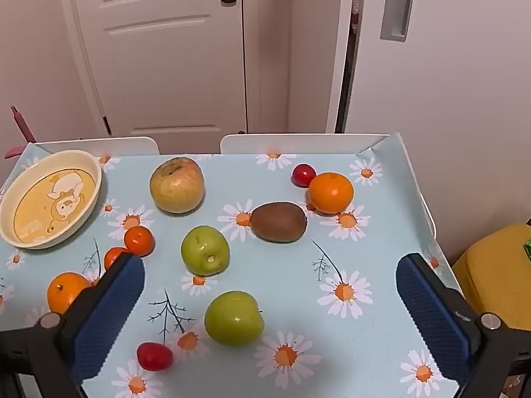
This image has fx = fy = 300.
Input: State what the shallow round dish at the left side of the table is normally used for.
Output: It is normally used for holding or serving food.
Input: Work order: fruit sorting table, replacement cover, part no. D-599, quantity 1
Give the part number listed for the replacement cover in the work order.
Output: The part number listed for the replacement cover is D-599.
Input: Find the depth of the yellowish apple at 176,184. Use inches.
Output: 13 inches
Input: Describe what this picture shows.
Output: Various fruits and a cream-rimmed dish sit on a light blue, daisy-patterned tablecloth, with dark gripper fingers at the lower edges and a closed door behind.
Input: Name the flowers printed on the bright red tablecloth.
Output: They look like daisies, but the cloth is light blue.
